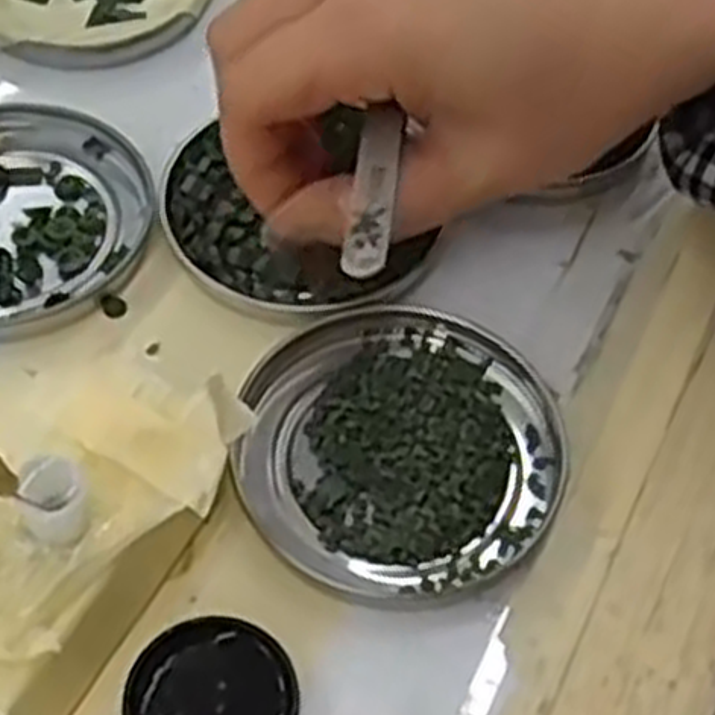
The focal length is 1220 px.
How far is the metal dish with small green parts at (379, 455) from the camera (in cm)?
29.7
